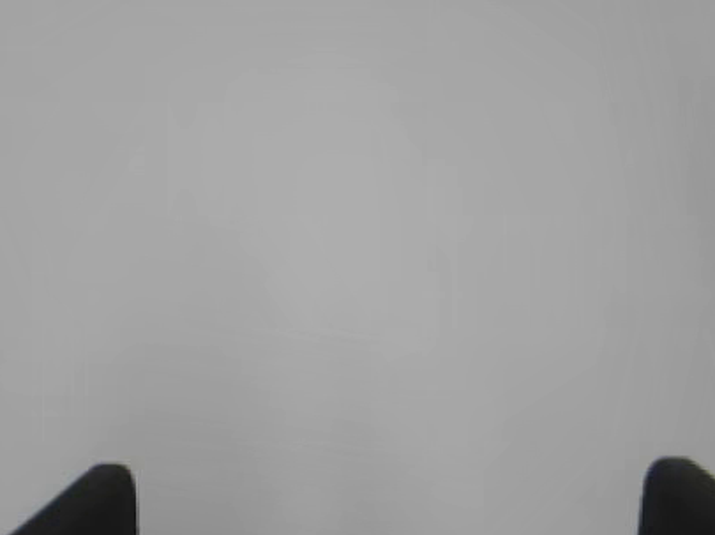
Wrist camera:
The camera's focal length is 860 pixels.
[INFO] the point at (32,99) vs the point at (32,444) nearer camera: point at (32,444)
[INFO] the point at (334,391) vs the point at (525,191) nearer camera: point at (334,391)
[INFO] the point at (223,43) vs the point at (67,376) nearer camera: point at (67,376)
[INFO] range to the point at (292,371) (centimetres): 42.2
